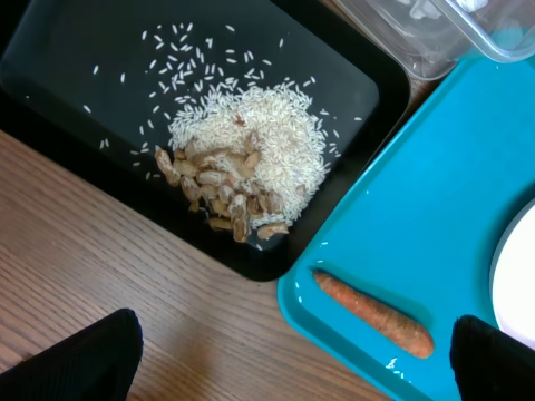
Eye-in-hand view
Quick one: depth of the black tray @ (20,78) (centimeters)? Leave out the unit. -> 26.4
Quick one: depth of the carrot (centimeters)? Leave out the unit. -> 30.5
Quick one: depth of the teal tray @ (515,128) (centimeters)? Leave out the unit. -> 29.6
Relative to the gripper's current aim, how far over and up or down is the black tray @ (20,78) (centimeters)? Leave out the unit. Positive means left and down. -> 20.4, -3.7
Find the left/right offset of the carrot relative to the tips of the gripper. [centimeters] Leave out the unit. Positive means left. -> -8.2
